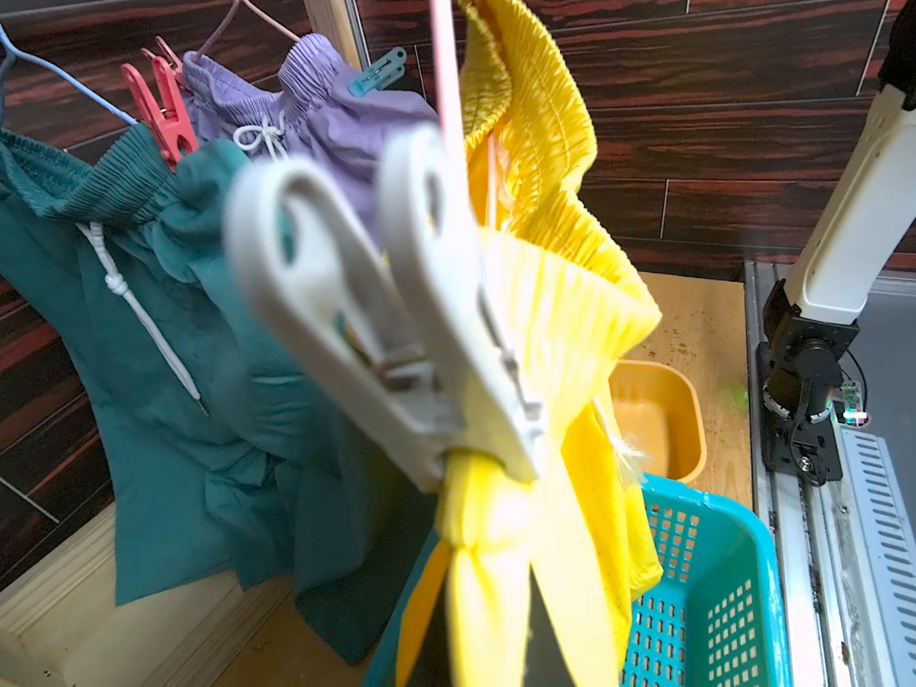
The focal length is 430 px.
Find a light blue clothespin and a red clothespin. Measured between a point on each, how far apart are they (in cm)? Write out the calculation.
Light blue clothespin: at (387, 70), depth ~ 35.1 cm
Red clothespin: at (167, 120), depth ~ 24.2 cm
Offset in the image plane ~ 13.2 cm
Depth offset = 35.1 - 24.2 = 10.9 cm
Total distance = sqrt(offset in the image plane**2 + depth offset**2) = sqrt(13.2**2 + 10.9**2) = 17.1 cm
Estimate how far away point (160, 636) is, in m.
0.423
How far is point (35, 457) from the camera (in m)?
0.470
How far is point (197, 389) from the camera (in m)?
0.382
